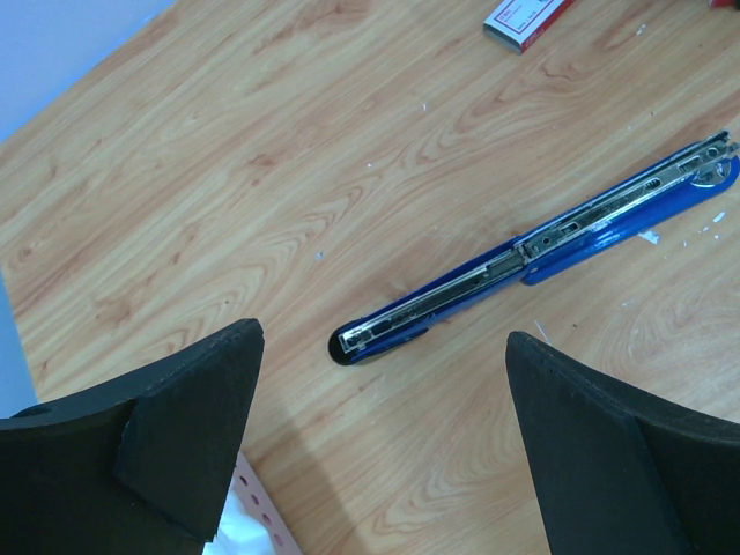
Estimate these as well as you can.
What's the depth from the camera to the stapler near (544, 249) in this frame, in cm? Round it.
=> 28
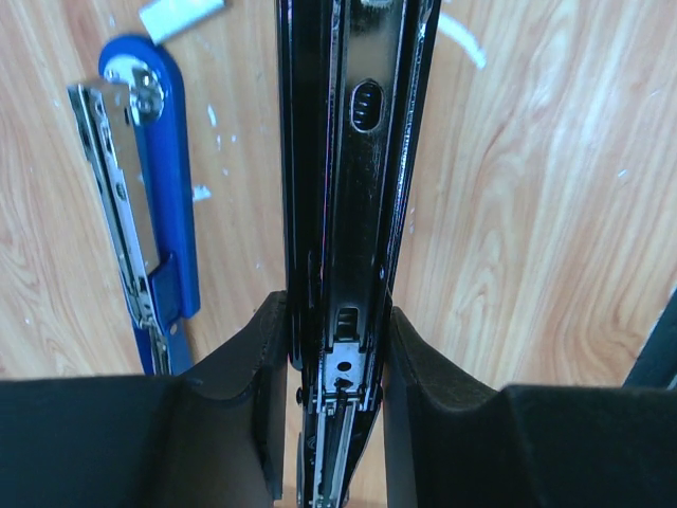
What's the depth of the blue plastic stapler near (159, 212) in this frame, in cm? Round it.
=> 21
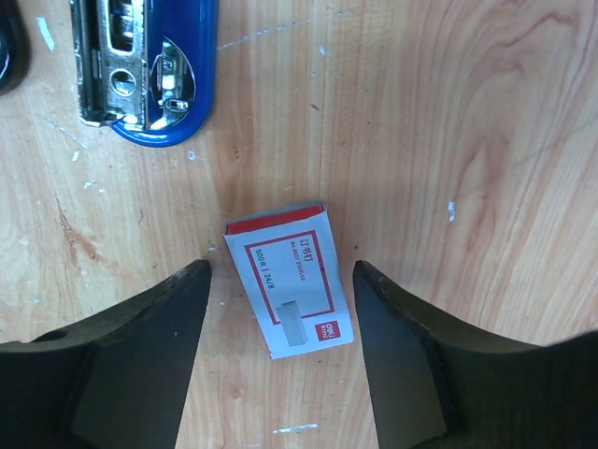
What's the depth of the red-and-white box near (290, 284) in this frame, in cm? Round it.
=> 15
